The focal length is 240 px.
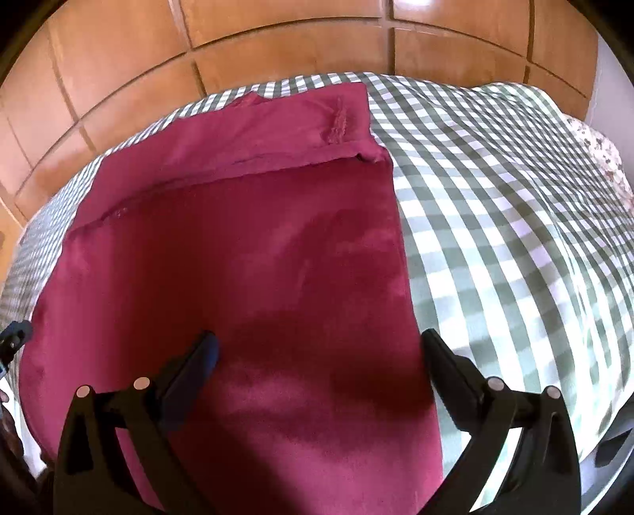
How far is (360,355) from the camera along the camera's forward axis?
11.1 cm

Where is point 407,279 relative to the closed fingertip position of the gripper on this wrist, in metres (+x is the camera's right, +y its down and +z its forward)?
(0.050, -0.029, 0.002)

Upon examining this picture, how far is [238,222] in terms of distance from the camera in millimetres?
162

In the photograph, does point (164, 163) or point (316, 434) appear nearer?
point (316, 434)

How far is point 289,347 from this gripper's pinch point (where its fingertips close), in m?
0.020

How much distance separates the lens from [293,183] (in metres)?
0.175

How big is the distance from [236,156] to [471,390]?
0.766 feet

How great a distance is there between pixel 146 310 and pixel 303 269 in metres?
0.116

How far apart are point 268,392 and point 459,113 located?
42.7cm

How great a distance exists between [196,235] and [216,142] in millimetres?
113

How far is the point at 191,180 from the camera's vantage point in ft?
0.635

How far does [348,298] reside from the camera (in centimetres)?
12.8

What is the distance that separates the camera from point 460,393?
69 millimetres

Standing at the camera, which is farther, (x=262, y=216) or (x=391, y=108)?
(x=391, y=108)

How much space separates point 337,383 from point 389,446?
0.042 metres

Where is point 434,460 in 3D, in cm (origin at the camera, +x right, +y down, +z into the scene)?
(5.6, 9.3, 7.8)

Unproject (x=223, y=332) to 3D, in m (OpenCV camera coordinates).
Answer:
(-0.052, 0.037, 0.125)

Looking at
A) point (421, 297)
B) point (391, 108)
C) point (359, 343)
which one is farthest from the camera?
point (391, 108)

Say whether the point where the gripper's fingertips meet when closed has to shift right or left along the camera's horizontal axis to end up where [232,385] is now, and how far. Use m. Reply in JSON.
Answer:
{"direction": "left", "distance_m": 0.044}

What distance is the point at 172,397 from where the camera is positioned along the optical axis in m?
0.066

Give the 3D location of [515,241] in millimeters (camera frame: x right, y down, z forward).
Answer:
(157, -20, 144)

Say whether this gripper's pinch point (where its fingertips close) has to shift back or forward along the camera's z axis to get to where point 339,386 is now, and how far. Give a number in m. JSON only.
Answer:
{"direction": "back", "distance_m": 0.025}

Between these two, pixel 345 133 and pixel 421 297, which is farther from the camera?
pixel 345 133

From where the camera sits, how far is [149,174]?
0.667ft

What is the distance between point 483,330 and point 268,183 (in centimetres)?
18.4

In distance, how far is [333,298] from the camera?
129 millimetres

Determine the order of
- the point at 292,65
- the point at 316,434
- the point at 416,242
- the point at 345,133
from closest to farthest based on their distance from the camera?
the point at 316,434 → the point at 416,242 → the point at 345,133 → the point at 292,65
